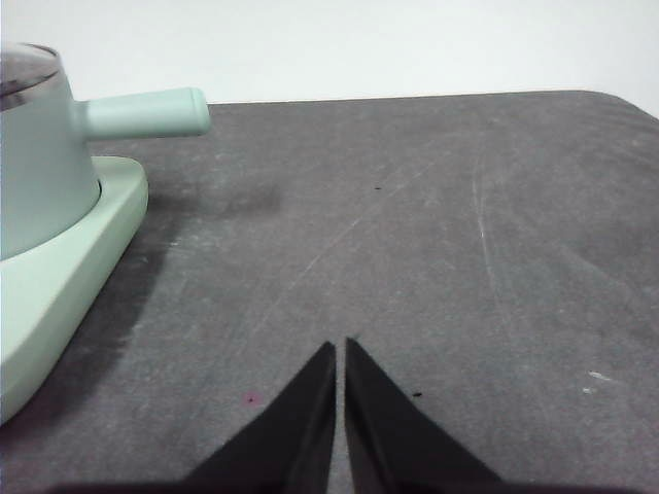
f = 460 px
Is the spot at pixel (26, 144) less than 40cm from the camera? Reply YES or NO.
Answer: YES
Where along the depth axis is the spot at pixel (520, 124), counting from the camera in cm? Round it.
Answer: The distance between the camera and the spot at pixel (520, 124) comes out to 59cm.
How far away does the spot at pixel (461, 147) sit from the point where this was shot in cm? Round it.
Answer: The distance between the camera and the spot at pixel (461, 147) comes out to 54cm.
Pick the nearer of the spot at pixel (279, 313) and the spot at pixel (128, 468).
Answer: Of the spot at pixel (279, 313) and the spot at pixel (128, 468), the camera is closer to the spot at pixel (128, 468).
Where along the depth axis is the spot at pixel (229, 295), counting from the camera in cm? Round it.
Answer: The spot at pixel (229, 295) appears at a camera distance of 32cm.
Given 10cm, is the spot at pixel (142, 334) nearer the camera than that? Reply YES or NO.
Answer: NO
